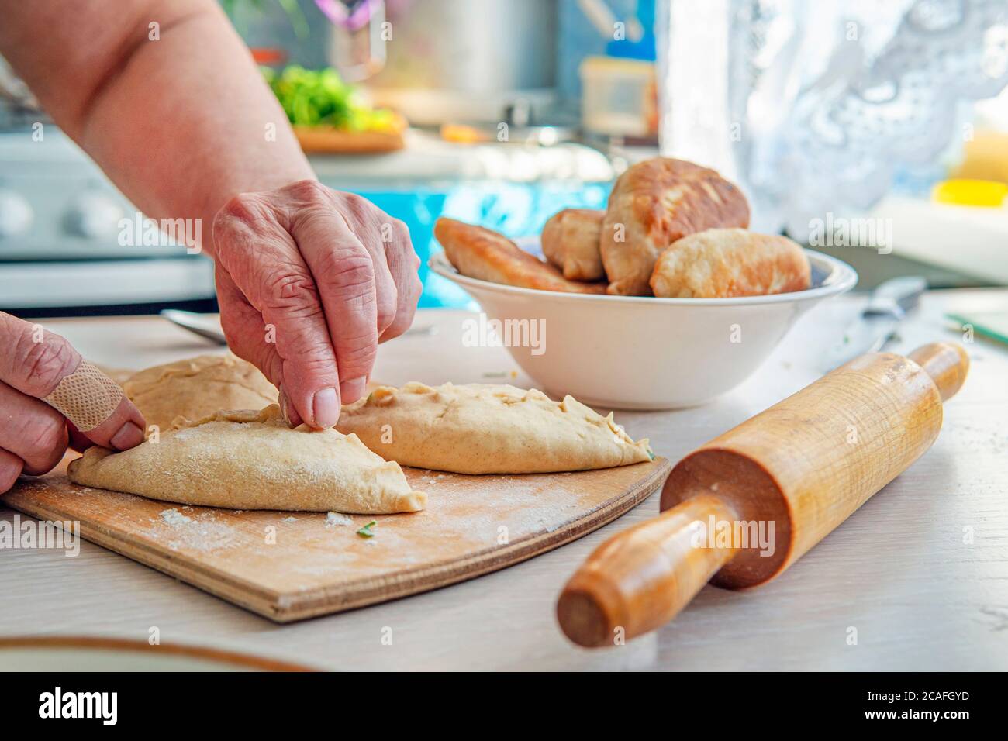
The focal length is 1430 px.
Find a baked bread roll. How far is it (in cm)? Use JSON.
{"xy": [501, 259], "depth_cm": 78.3}
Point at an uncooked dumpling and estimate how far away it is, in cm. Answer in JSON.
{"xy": [253, 468], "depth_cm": 63.2}
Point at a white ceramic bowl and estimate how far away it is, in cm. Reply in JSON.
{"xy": [647, 337], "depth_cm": 75.7}
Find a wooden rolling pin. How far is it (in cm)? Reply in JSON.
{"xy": [765, 491], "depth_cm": 56.1}
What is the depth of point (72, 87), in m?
0.865
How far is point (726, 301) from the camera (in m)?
0.728
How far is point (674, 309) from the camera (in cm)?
73.9
